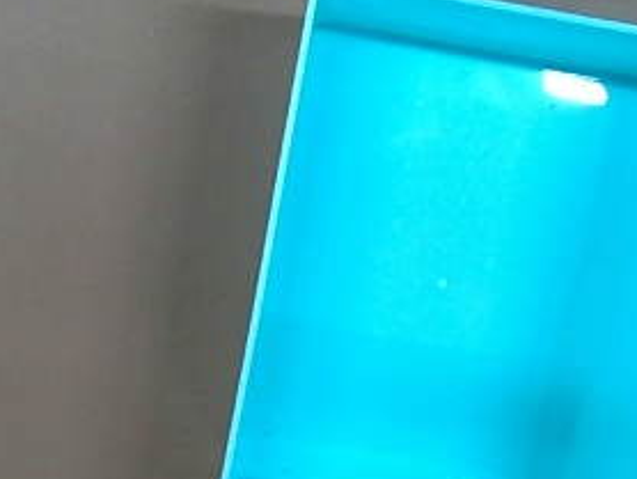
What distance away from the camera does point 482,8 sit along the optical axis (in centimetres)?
46.8

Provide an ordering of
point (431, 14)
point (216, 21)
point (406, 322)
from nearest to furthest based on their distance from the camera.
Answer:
1. point (431, 14)
2. point (216, 21)
3. point (406, 322)

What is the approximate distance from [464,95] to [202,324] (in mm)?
218

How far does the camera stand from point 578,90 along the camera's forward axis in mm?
576

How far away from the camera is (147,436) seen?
57.4 centimetres

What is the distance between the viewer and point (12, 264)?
1.806ft

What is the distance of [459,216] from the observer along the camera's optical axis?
57.7 cm

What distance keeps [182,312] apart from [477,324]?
19.1 centimetres

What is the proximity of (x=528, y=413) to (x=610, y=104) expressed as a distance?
20.4 cm

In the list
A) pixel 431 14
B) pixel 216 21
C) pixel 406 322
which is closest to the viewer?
pixel 431 14

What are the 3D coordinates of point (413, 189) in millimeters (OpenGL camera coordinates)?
(58, 31, -572)

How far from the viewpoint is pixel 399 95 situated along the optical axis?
56.4 cm

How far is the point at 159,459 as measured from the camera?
0.58m

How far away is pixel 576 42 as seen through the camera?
1.675 ft

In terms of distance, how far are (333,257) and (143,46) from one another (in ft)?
0.58

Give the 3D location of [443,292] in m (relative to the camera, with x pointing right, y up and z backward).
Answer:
(0.079, -0.034, -0.582)

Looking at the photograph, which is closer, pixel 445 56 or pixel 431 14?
pixel 431 14

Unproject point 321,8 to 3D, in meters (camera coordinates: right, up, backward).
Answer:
(0.001, 0.131, -0.514)

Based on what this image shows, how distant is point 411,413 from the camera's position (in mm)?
590

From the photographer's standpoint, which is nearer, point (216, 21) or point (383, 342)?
point (216, 21)

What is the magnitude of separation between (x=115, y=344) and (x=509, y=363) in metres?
0.26

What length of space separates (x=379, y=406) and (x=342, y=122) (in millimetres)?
186
